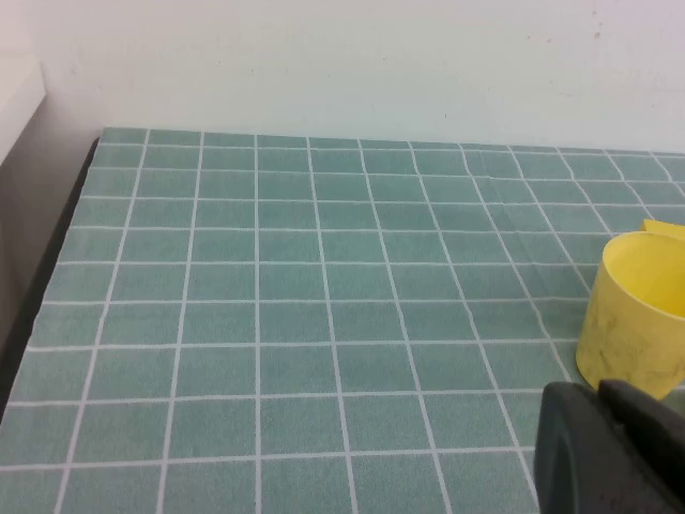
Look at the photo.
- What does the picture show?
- A yellow cup sits at the right of a green surface with a grid of pale lines, with a dark gripper tip in the lower right corner and a white wall behind.
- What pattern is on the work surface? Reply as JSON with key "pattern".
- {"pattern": "grid of pale lines"}
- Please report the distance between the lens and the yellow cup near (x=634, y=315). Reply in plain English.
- The yellow cup near (x=634, y=315) is at a depth of 0.363 meters.
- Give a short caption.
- Yellow cup on a green gridded surface
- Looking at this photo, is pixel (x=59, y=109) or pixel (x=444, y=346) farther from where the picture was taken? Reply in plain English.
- Comparing how far pixel (x=59, y=109) and pixel (x=444, y=346) are from the camera, the farther is pixel (x=59, y=109).
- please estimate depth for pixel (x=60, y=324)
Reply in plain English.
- The camera sees pixel (x=60, y=324) at a depth of 0.409 meters.
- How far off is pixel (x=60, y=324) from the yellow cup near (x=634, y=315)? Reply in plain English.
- Measured in 3D, the distance from the yellow cup near (x=634, y=315) to pixel (x=60, y=324) is 0.340 meters.
